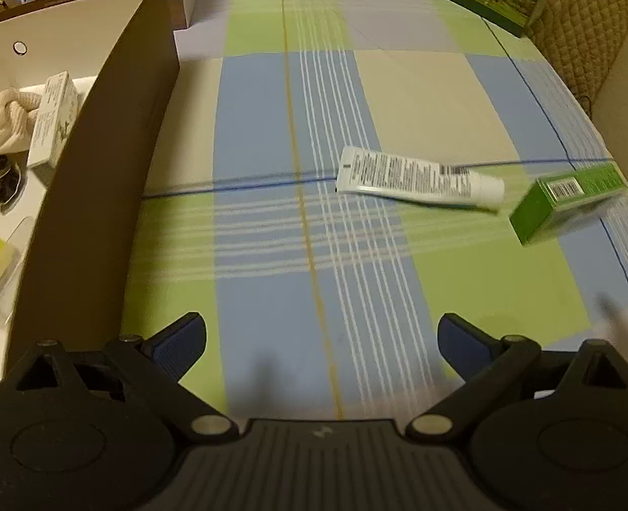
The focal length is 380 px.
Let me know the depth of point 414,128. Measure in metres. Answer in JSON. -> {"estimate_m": 0.332}
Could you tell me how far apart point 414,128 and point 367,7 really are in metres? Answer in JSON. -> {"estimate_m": 0.231}
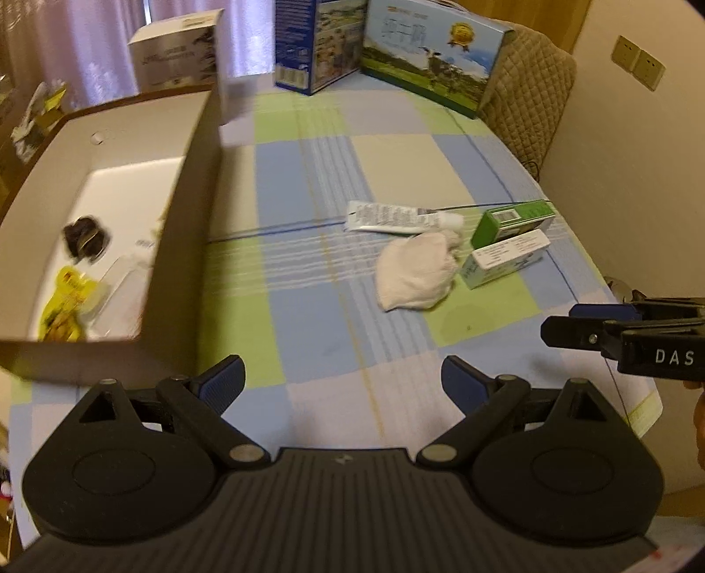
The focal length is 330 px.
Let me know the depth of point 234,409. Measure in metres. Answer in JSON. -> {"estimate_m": 0.253}
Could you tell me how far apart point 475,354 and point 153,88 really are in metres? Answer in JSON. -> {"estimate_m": 0.558}
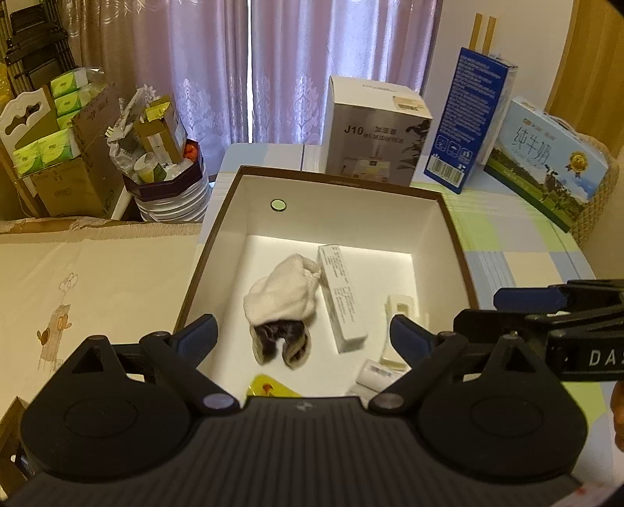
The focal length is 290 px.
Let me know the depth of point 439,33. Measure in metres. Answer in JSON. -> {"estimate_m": 0.944}
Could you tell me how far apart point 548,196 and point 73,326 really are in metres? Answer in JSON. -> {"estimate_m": 1.183}
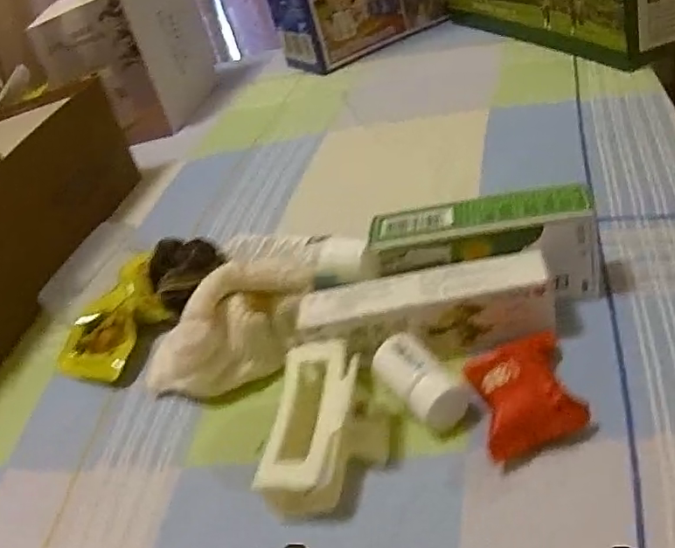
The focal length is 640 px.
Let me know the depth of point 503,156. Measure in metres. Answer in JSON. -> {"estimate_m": 0.474}
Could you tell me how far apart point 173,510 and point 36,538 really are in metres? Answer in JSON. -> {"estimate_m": 0.093}
